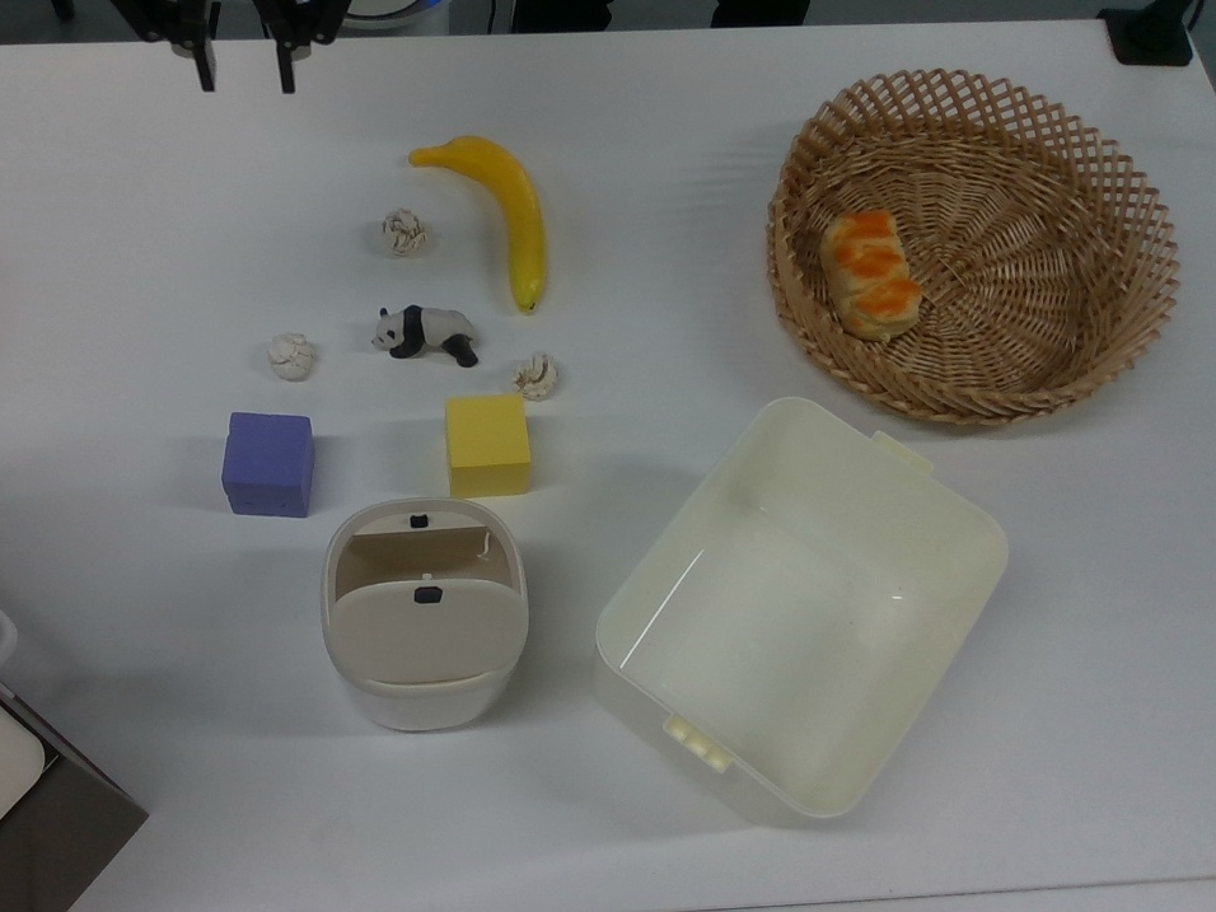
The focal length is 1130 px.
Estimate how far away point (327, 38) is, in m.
0.615
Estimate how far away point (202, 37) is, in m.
0.632
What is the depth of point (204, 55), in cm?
63.8
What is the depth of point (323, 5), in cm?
59.4
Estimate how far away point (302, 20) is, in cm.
61.6
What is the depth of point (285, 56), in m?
0.630
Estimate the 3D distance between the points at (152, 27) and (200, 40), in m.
0.032
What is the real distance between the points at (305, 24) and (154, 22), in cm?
8.0
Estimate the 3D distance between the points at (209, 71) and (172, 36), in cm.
3.5
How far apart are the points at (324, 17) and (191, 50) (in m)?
0.080
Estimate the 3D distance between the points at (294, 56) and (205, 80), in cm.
5.5
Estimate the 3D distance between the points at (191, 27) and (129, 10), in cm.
3.2
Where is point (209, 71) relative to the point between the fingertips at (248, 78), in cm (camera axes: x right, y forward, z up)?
-2.0, -1.2, 0.0
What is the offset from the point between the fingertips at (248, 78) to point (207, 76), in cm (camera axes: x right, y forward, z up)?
-2.1, -1.2, -0.3
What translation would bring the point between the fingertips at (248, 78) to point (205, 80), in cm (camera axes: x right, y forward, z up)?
-2.2, -1.5, -0.6
